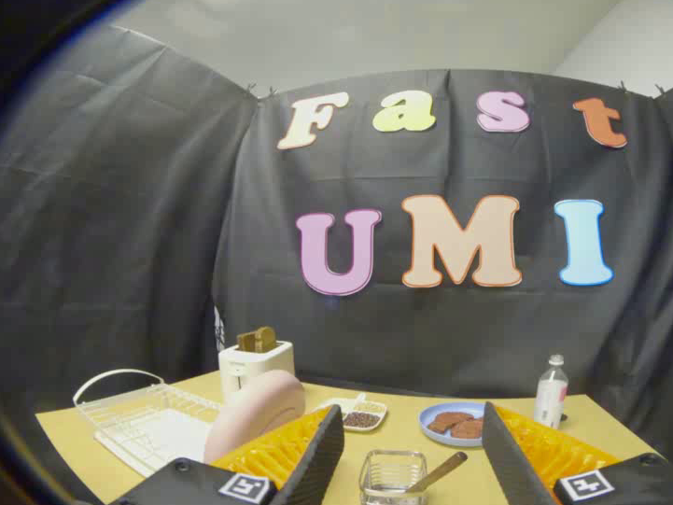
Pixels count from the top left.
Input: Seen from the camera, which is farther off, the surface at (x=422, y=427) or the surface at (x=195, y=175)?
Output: surface at (x=195, y=175)
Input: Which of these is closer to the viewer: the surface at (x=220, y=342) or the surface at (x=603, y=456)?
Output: surface at (x=603, y=456)
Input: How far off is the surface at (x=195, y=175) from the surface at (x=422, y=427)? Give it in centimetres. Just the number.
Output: 125.1
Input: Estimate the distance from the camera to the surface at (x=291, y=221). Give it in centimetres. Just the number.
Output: 111.5
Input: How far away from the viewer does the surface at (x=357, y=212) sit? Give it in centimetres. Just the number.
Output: 100.6
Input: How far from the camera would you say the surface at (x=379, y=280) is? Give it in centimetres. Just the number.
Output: 92.1
